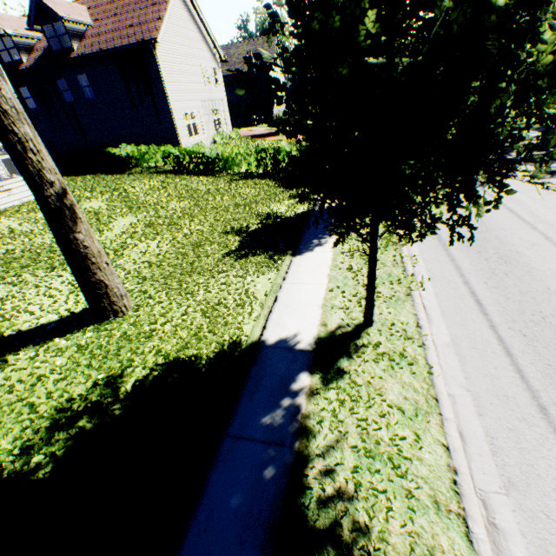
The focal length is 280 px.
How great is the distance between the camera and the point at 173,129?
20.8 metres

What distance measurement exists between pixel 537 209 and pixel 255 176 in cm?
1302

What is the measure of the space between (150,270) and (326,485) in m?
7.02

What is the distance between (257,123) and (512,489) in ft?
155

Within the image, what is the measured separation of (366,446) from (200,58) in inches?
1162

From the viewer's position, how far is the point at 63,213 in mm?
5227

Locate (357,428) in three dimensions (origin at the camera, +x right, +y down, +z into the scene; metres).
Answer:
(1.13, 2.15, 3.96)

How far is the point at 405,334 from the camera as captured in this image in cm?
535

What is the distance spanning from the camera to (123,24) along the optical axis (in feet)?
63.2

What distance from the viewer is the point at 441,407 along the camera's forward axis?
406 cm

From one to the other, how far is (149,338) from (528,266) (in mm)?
9077

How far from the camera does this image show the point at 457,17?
2320mm

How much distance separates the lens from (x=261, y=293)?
717 cm

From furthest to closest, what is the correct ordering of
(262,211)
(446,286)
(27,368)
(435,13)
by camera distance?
(262,211)
(446,286)
(27,368)
(435,13)

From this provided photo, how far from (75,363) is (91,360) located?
0.89ft

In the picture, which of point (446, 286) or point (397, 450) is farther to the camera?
point (446, 286)

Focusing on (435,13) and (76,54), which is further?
(76,54)

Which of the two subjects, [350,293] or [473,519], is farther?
[350,293]

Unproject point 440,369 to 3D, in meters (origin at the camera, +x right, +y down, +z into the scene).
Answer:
(2.78, 1.56, 4.74)

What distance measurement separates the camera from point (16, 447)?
162 inches

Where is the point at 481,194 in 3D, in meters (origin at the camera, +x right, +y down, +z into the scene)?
(8.30, -3.41, 11.32)

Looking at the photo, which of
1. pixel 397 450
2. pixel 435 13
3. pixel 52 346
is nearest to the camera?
pixel 435 13

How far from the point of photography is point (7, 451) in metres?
4.03
